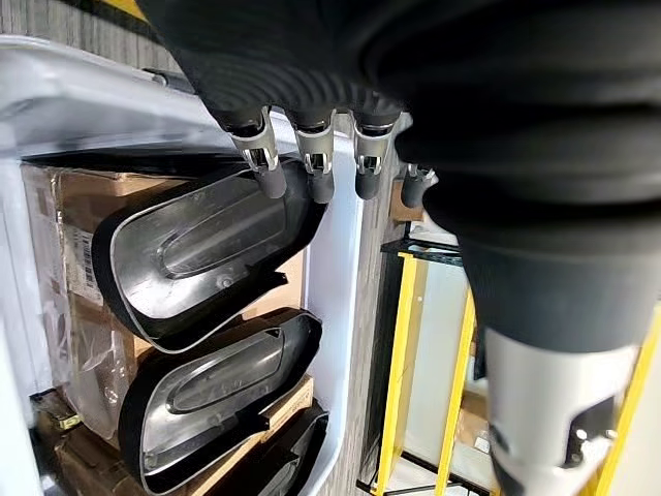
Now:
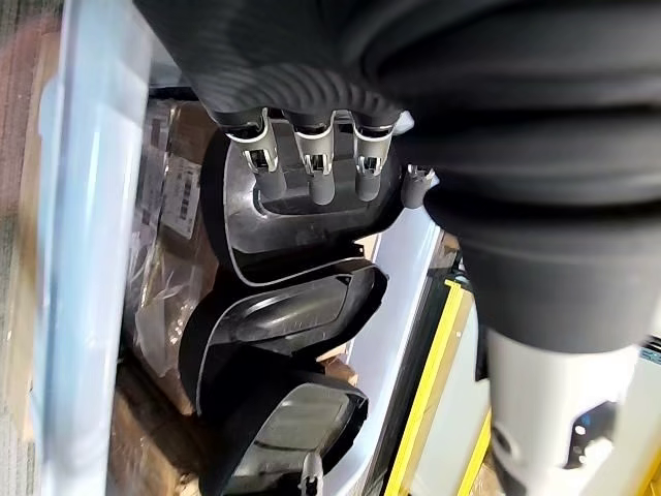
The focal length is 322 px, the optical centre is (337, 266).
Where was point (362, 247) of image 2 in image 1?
[284, 275]
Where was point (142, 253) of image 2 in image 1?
[61, 322]
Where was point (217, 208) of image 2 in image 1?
[111, 286]
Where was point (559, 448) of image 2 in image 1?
on the gripper
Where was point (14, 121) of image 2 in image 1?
out of view
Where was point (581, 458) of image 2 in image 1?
on the gripper
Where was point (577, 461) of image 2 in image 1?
on the gripper
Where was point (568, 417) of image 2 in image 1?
on the gripper
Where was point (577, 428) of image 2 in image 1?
on the gripper
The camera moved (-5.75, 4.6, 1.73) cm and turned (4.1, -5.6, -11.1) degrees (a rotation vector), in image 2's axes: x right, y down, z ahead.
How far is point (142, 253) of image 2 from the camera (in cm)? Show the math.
Same point in image 1: (61, 322)
Lens distortion: small
Without the rotation = (61, 322) rotated by (-4.1, 5.6, 11.1) degrees = (102, 293)
Shift in x = 102 - 142 = -40 px
Pixels from centre = 102 - 337 = -235 px
Depth = (focal length * move right - pixels from centre * move ahead) / shift = (322 * (-5.75) - (-235) * 1.73) / (-40) = (-1851.5 - (-406.55)) / (-40) = -1444.95 / (-40) = 36.1 cm
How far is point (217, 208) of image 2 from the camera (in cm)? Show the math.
Same point in image 1: (111, 286)
Lens distortion: small
Without the rotation = (111, 286) rotated by (-4.1, 5.6, 11.1) degrees = (153, 269)
Shift in x = 153 - 217 = -64 px
Pixels from centre = 153 - 337 = -184 px
Depth = (focal length * move right - pixels from centre * move ahead) / shift = (322 * (-5.75) - (-184) * 1.73) / (-64) = (-1851.5 - (-318.32)) / (-64) = -1533.18 / (-64) = 24.0 cm
